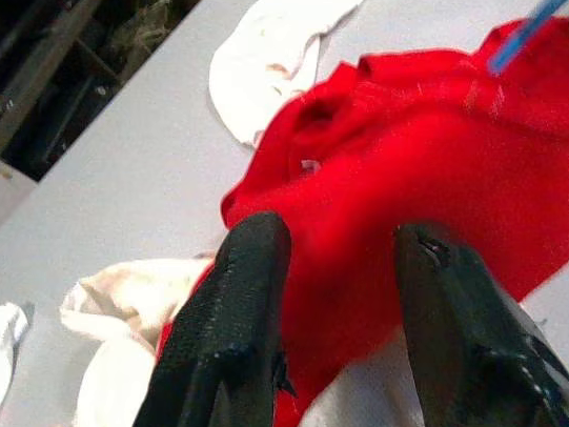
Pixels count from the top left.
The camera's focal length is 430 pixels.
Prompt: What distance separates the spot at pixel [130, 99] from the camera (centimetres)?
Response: 64.0

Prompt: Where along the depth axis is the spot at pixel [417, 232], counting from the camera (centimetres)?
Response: 8.5

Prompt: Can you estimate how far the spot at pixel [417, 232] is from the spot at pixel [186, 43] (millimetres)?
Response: 640

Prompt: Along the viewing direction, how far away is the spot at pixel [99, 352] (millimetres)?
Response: 256

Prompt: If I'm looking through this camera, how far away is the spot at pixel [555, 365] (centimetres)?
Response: 5.9

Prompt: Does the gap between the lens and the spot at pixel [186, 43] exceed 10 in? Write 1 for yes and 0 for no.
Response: 1

